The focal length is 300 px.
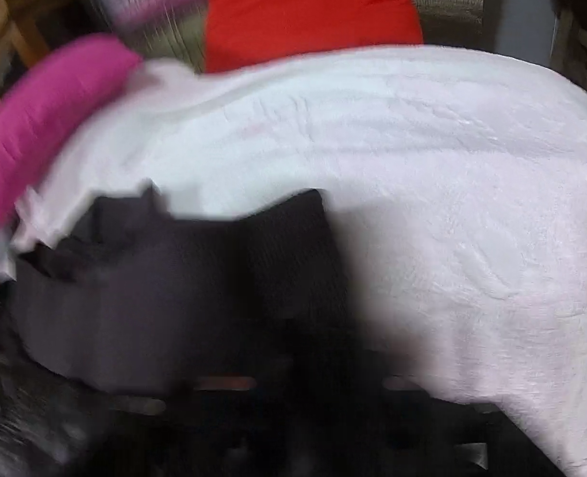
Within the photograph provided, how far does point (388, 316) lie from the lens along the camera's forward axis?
15.2 cm

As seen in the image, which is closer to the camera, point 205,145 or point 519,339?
point 519,339

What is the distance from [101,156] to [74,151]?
70 millimetres

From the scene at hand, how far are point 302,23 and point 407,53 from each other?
187 mm

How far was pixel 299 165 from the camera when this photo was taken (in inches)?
9.35

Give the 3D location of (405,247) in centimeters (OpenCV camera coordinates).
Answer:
(6.9, 0.5, 17.1)

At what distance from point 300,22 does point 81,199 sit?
44.2 cm

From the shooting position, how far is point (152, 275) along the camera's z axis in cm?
16.7

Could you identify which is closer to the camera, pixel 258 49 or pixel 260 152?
pixel 260 152

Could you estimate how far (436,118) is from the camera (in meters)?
0.230

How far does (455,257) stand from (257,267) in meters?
0.117

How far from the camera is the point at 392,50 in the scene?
33.8 centimetres

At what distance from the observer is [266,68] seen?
0.381 meters

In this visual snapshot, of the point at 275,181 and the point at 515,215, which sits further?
the point at 275,181

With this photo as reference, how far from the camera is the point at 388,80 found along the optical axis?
0.937ft

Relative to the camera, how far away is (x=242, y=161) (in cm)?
26.3

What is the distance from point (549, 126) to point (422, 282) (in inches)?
8.94

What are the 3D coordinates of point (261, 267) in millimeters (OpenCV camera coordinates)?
(-18, 16, 163)

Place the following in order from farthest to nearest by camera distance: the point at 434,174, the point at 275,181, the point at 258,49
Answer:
1. the point at 258,49
2. the point at 275,181
3. the point at 434,174

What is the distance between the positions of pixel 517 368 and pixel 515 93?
0.291 metres

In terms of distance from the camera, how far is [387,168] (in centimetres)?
21.0

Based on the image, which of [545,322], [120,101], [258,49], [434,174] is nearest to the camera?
[545,322]

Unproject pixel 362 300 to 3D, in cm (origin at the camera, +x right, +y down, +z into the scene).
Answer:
(3.9, 3.5, 16.1)
